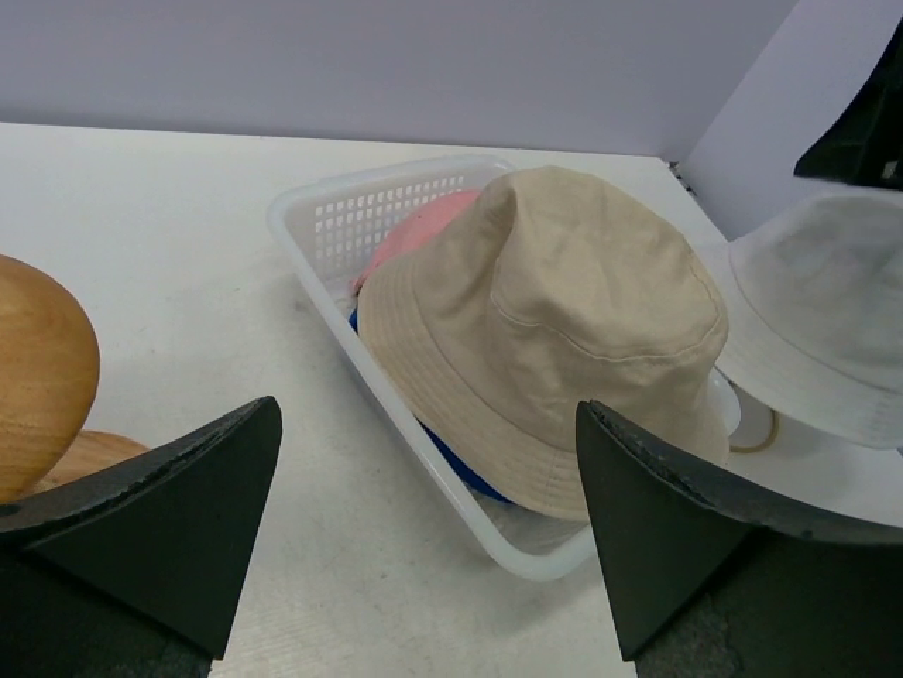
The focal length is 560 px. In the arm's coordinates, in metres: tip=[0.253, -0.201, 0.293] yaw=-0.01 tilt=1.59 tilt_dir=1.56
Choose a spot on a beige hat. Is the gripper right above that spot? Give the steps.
Beige hat: pixel (559, 295)
Spot straight below the gripper: (316, 638)
Offset right in the picture ≈ 0.077 m
Offset up in the picture ≈ 0.115 m
Picture right, in the arm's axes = (cos(yaw), sin(yaw)) = (cos(-0.01), sin(-0.01)) = (1.000, -0.010)
Picture up, in the arm's axes = (-sin(yaw), cos(yaw)) = (0.010, 1.000)
Move = offset right * picture right + offset up * picture up = 0.077 * (1.000, -0.010) + 0.115 * (0.010, 1.000) = (0.078, 0.114) m
Target = tip + move = (0.253, -0.201) + (0.078, 0.114) = (0.331, -0.087) m
Distance to move = sqrt(0.078^2 + 0.114^2) = 0.138 m
Lined up (within 0.02 m)? 0.138 >= 0.02, so no
